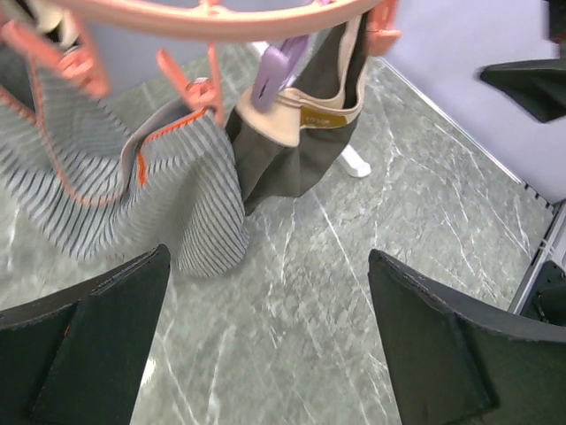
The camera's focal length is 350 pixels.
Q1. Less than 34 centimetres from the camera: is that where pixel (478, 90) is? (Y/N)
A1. N

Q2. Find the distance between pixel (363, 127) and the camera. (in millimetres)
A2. 676 millimetres

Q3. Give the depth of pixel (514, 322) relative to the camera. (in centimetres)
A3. 7.4 centimetres

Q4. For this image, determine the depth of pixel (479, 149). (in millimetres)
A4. 747 millimetres

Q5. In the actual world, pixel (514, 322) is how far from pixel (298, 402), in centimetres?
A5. 42.4 centimetres

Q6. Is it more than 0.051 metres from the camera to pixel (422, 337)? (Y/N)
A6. Y

